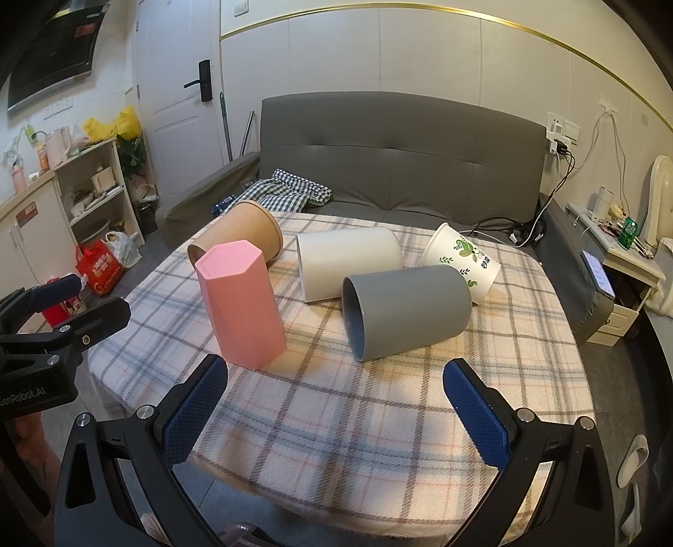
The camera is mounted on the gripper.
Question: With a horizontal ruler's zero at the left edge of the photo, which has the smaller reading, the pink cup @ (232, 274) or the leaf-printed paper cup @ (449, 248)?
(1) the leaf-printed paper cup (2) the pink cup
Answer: 2

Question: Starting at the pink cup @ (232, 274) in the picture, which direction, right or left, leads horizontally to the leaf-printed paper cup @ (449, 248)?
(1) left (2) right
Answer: 2

